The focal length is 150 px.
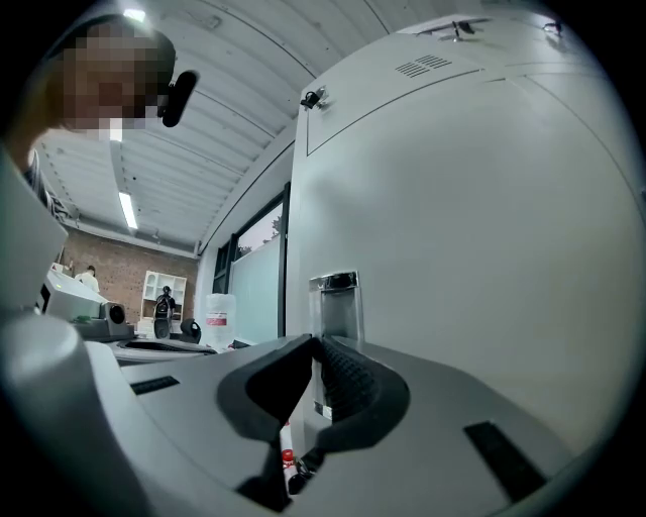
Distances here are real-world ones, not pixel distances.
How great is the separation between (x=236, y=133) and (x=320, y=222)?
6.255ft

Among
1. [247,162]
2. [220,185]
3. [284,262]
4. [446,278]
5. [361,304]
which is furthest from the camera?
[220,185]

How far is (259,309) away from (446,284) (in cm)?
178.3

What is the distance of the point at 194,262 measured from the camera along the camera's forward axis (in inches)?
132.07

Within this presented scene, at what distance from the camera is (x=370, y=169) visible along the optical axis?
4.84 inches

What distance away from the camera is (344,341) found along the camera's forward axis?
9.6 centimetres

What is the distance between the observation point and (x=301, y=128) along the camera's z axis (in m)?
0.234

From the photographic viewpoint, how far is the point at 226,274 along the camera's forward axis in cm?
242.0

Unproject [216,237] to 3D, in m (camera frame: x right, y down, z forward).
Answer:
(-2.145, -0.457, 2.784)

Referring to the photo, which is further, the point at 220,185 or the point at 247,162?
the point at 220,185

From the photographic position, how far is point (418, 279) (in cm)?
9.2

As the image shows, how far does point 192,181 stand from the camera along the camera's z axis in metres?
1.663

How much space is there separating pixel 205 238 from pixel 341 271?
159.08 inches

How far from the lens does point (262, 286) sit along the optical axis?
165.1 centimetres

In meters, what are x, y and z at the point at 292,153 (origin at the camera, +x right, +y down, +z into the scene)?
(-0.274, -1.027, 1.294)

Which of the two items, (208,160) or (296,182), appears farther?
(208,160)

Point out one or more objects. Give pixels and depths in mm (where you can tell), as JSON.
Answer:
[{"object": "latch plate", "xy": [335, 301], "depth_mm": 112}, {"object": "door", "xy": [473, 252]}]

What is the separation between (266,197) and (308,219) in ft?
6.580
